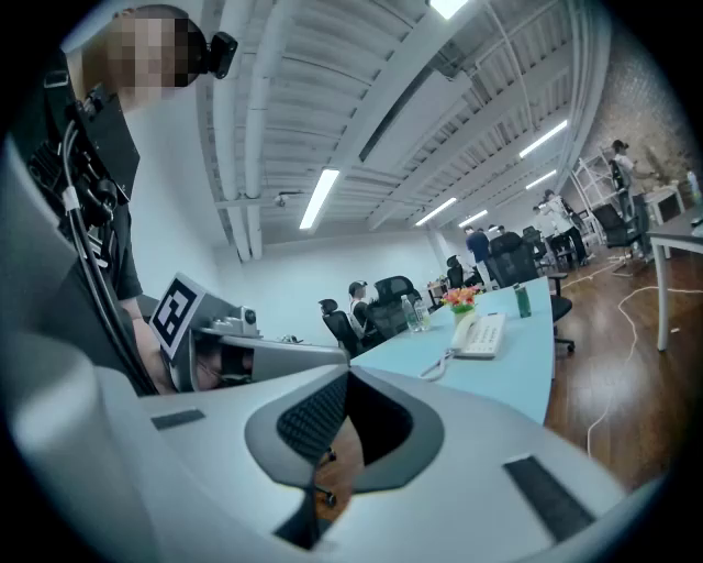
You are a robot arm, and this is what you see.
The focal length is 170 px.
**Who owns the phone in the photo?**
The photo can't tell me who owns it.

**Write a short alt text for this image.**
Fisheye view from a gripper of a busy office with people, desks and black chairs.

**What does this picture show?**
It is a fisheye view past a gripper of an office with a wooden floor, where a pale blue-topped table holds a phone, flowers and bottles, with black chairs and several people around the room.

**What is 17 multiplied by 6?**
It's 102.

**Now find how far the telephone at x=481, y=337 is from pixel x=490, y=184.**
It's about 5.55m.

